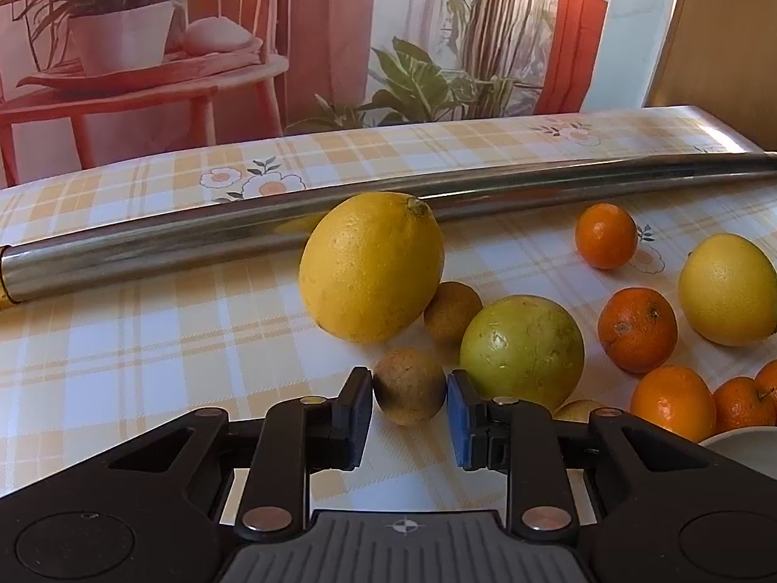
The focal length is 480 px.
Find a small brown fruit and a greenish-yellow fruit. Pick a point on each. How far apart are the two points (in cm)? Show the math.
Small brown fruit: pixel (407, 388), depth ≈ 13.9 cm
Greenish-yellow fruit: pixel (521, 352), depth ≈ 15.7 cm
Gap in the image plane ≈ 3.9 cm
Depth gap = 15.7 - 13.9 = 1.8 cm
Straight-line distance = sqrt(gap in the image plane^2 + depth gap^2) = sqrt(3.9^2 + 1.8^2) = 4.3 cm
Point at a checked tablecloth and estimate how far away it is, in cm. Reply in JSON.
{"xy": [97, 378], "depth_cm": 16.5}
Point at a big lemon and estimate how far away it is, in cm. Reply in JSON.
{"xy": [370, 270], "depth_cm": 16.4}
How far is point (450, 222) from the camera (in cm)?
26.3
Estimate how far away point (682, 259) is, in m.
0.27
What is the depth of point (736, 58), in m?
0.51
